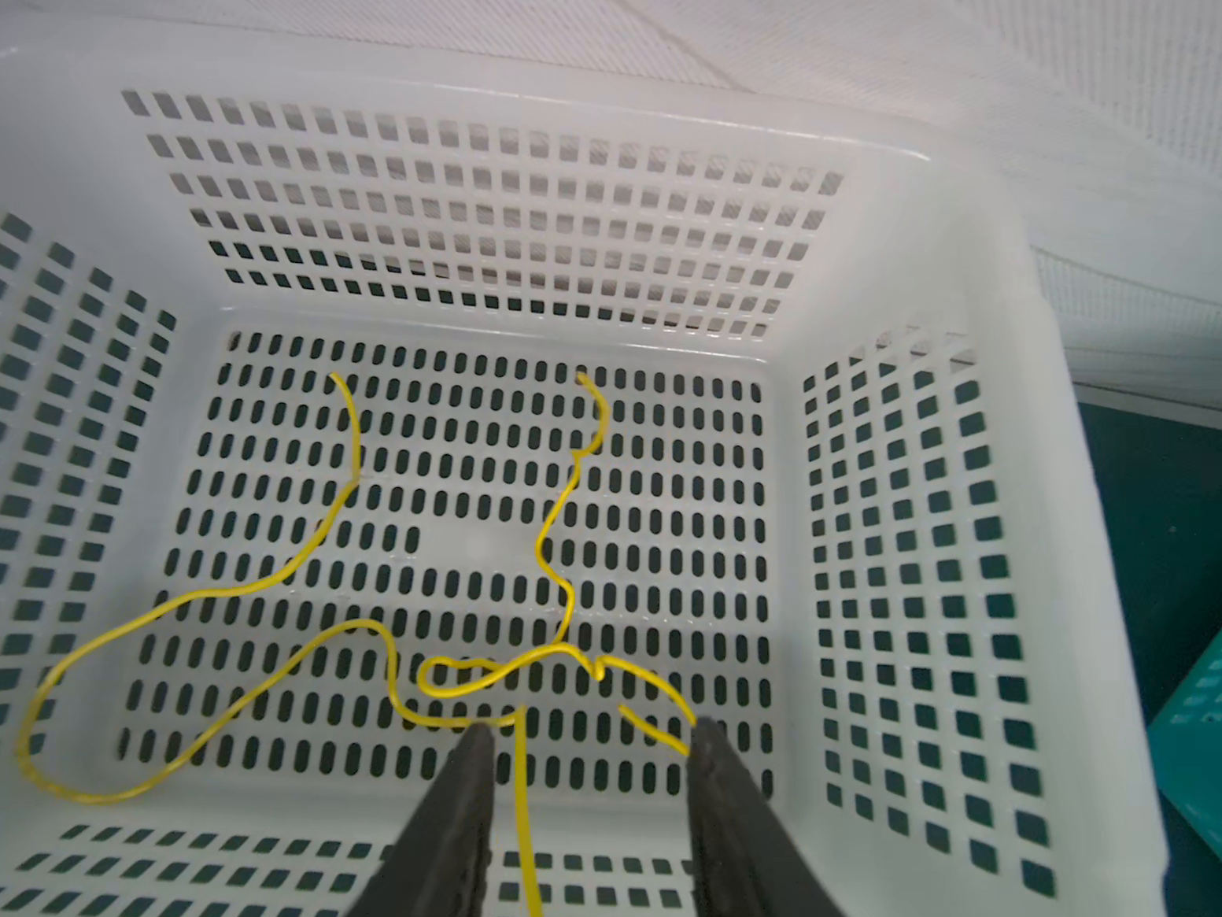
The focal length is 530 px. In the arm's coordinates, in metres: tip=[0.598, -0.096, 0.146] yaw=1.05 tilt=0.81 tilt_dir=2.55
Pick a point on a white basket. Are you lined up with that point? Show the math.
White basket: pixel (1053, 574)
Where the gripper would land if lowered vertically: (566, 701)
Error right in the image ~ 0.122 m
Error up in the image ~ 0.034 m
Image right, in the arm's axes = (cos(yaw), sin(yaw)) = (cos(1.05), sin(1.05)) = (0.498, 0.867)
Image up, in the arm's axes = (-sin(yaw), cos(yaw)) = (-0.867, 0.498)
Move = error right * image right + error up * image up = 0.122 * (0.498, 0.867) + 0.034 * (-0.867, 0.498) = (0.031, 0.123) m
Goal = tip + move = (0.598, -0.096) + (0.031, 0.123) = (0.629, 0.027) m
Distance to move = sqrt(0.031**2 + 0.123**2) = 0.127 m
Lined up (within 0.02 m)? 0.127 >= 0.02, so no
